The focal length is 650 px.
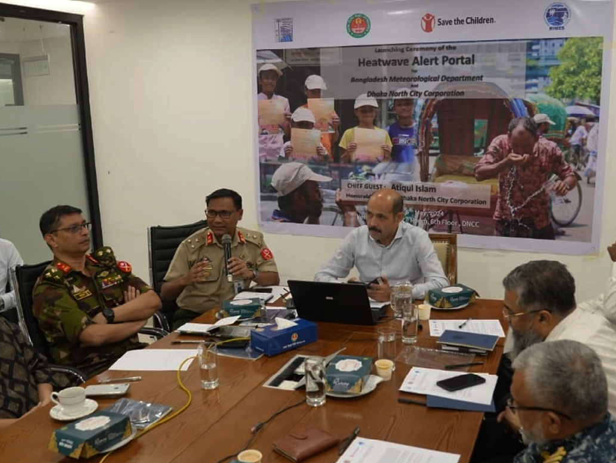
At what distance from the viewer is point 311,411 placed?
214 cm

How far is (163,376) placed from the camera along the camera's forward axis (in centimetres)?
252

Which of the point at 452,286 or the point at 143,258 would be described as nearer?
the point at 452,286

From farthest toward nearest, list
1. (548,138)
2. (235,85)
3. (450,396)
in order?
(235,85) > (548,138) > (450,396)

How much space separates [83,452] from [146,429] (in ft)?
0.77

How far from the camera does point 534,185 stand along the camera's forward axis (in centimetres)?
429

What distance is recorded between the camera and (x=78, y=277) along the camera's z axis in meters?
3.23

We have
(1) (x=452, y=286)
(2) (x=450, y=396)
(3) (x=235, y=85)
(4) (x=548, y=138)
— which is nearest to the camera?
(2) (x=450, y=396)

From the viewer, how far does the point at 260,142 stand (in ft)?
16.6

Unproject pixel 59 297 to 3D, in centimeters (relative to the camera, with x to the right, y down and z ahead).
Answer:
(-116, 31, 302)

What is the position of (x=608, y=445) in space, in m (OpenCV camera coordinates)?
(0.73, 0.52, 1.57)

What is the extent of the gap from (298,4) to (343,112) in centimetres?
85

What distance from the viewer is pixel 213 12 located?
16.7 ft

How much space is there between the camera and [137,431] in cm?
205

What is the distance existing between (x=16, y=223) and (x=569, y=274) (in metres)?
4.38

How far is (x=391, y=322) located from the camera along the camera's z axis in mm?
3052

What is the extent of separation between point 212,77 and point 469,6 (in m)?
2.06

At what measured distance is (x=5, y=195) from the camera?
5.11 metres

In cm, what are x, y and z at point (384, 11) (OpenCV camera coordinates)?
(53, -152, 451)

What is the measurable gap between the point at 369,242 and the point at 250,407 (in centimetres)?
191

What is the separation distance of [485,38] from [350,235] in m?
1.59

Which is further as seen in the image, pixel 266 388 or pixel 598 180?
pixel 598 180

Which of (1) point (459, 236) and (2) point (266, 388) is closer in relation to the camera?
(2) point (266, 388)
